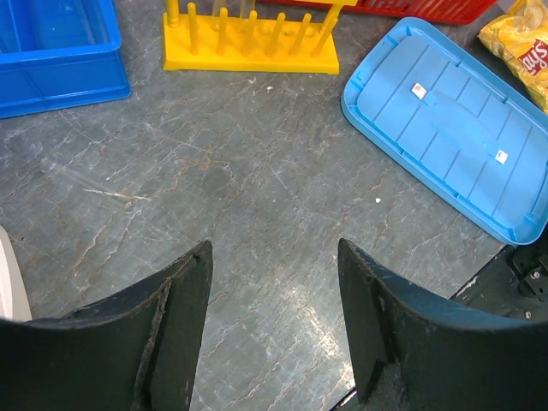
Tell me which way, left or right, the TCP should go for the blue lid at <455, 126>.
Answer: Right, no doubt.
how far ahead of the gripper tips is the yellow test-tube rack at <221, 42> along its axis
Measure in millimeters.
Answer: Approx. 331 millimeters.
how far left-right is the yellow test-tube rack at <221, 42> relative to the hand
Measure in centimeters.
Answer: 6.6 centimeters to the left or so.
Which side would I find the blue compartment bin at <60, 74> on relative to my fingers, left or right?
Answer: I'm going with left.
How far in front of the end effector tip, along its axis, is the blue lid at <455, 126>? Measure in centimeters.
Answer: Roughly 32.2 centimeters.
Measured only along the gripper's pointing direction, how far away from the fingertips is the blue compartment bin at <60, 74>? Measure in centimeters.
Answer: Approximately 22.7 centimeters.
